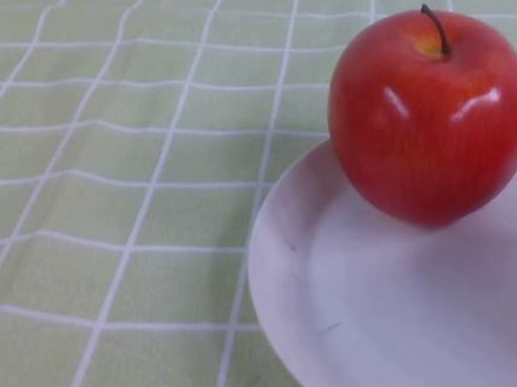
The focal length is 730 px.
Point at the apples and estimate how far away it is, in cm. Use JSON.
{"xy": [430, 113], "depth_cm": 25.4}
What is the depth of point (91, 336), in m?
0.267
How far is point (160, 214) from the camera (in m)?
0.316
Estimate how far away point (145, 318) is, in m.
0.273
